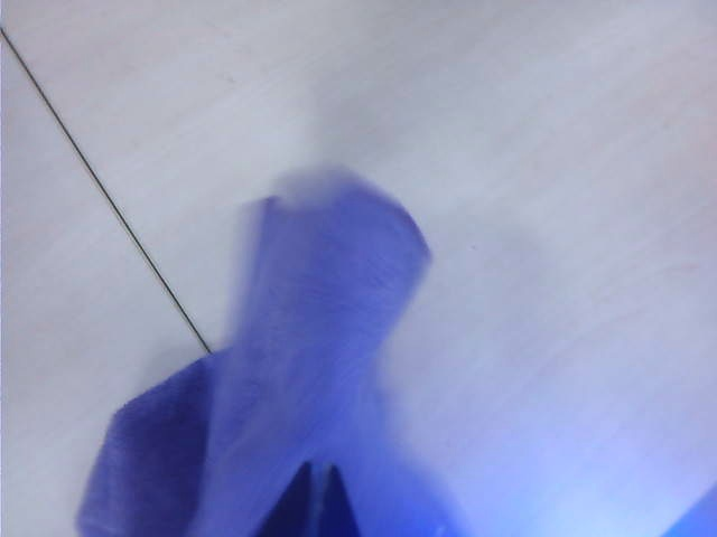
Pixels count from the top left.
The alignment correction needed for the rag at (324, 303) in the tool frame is 1.7 cm to the left and 7.3 cm down.
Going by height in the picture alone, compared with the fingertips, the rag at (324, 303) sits higher.
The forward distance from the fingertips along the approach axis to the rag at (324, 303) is 17.2 cm.
